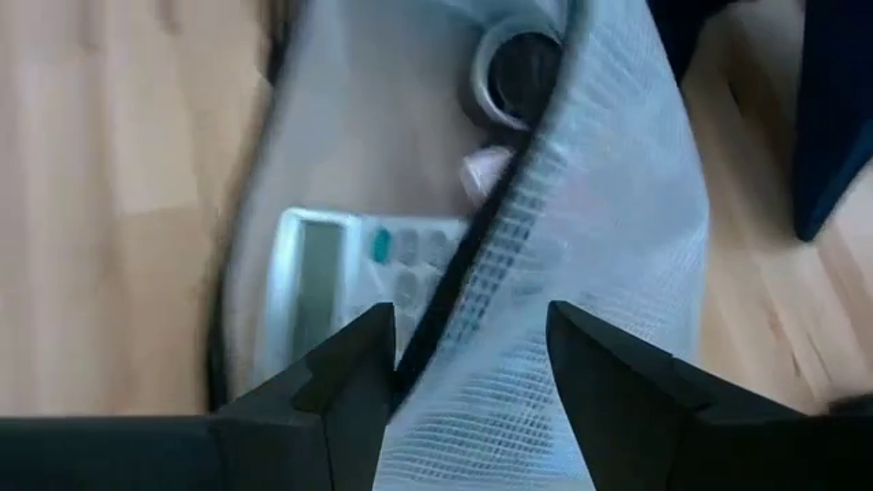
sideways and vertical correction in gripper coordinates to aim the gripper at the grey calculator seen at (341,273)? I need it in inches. 2.5 inches left / 1.8 inches down.
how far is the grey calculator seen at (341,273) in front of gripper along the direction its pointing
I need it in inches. 5.2 inches.
